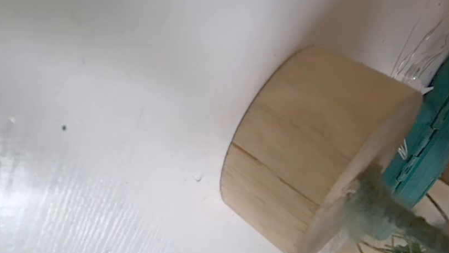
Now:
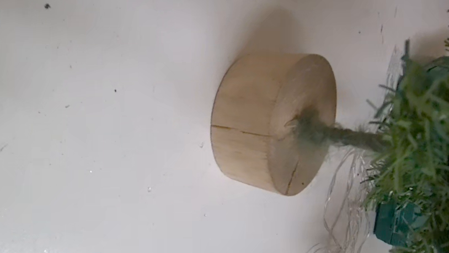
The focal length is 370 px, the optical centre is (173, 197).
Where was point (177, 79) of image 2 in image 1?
[200, 89]
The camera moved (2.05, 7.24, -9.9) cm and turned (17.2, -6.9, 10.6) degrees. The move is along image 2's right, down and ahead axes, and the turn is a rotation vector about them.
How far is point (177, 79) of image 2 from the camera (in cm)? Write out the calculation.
Match in image 1: (200, 89)
Lens distortion: small, but non-square pixels can throw off triangulation
Depth by eye ~ 23.7 cm
